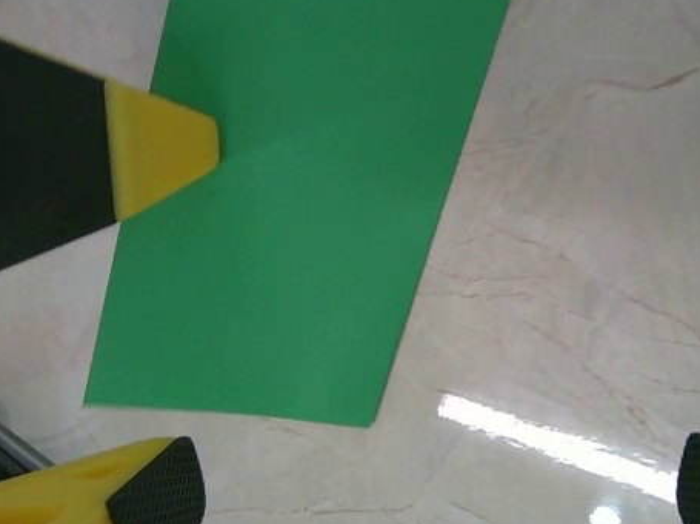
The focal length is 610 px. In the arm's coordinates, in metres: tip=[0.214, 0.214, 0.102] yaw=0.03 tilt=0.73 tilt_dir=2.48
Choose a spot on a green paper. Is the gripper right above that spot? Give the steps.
Green paper: pixel (339, 2)
Spot straight below the gripper: (626, 355)
Gap right in the picture ≈ -0.074 m
Gap up in the picture ≈ 0.104 m
Picture right, in the arm's axes = (cos(yaw), sin(yaw)) = (cos(0.03), sin(0.03)) = (1.000, 0.030)
Picture up, in the arm's axes = (-sin(yaw), cos(yaw)) = (-0.030, 1.000)
Move = gap right * picture right + gap up * picture up = -0.074 * (1.000, 0.030) + 0.104 * (-0.030, 1.000) = (-0.077, 0.102) m
Target = tip + move = (0.214, 0.214) + (-0.077, 0.102) = (0.137, 0.316) m
Distance to move = sqrt((-0.077)^2 + 0.102^2) = 0.128 m
Lined up (within 0.02 m)? 0.128 >= 0.02, so no
